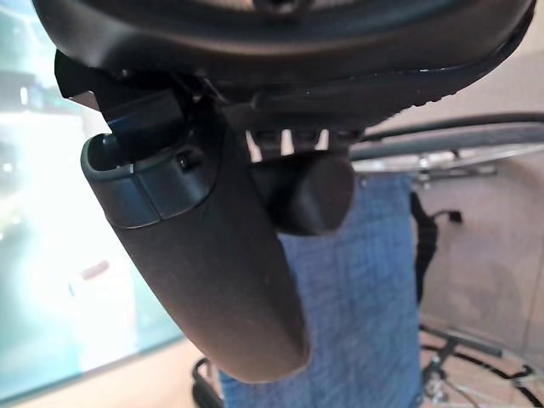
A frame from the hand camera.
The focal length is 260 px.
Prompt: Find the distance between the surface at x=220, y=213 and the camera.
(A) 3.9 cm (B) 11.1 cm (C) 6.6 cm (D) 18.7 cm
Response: (C)

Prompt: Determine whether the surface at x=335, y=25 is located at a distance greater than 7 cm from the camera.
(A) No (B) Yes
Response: (A)

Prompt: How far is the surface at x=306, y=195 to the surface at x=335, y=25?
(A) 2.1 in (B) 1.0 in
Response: (A)

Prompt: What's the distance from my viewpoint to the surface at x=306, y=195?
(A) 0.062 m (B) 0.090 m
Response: (B)

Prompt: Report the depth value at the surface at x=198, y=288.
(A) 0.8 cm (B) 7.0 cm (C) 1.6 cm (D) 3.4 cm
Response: (B)

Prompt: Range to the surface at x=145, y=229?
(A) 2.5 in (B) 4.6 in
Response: (A)

